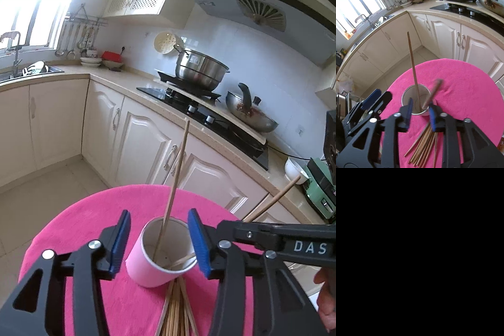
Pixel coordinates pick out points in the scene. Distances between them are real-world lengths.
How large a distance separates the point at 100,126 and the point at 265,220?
3.477ft

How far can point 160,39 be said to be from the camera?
100.9 cm

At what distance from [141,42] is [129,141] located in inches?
42.75

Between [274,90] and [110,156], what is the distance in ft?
3.852

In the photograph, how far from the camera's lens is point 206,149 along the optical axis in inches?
24.06

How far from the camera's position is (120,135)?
88.0 centimetres

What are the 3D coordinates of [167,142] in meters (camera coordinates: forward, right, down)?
(0.707, -0.001, -0.114)

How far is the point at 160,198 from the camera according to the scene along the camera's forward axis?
37.2 centimetres

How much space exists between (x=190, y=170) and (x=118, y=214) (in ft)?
1.459

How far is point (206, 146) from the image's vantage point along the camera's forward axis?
0.609 m

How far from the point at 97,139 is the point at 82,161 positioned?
39.5 centimetres

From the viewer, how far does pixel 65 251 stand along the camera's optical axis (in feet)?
0.644

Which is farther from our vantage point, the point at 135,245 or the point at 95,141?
the point at 95,141

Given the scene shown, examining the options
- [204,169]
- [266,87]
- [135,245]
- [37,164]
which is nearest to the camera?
[135,245]

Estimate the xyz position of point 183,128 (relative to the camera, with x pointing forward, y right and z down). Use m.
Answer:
(0.639, 0.062, -0.158)

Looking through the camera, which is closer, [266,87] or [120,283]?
[120,283]

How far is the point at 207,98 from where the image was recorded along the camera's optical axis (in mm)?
837

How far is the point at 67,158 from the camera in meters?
1.139

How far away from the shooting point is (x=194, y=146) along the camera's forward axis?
63.6 cm

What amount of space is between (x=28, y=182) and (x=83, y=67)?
40.31 inches

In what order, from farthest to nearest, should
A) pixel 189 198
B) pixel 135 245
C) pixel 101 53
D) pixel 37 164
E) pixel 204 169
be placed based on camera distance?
pixel 101 53 > pixel 37 164 > pixel 204 169 > pixel 189 198 > pixel 135 245

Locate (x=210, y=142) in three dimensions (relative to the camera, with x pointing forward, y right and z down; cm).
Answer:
(58.6, 15.9, -9.7)

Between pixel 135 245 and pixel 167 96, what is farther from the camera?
pixel 167 96
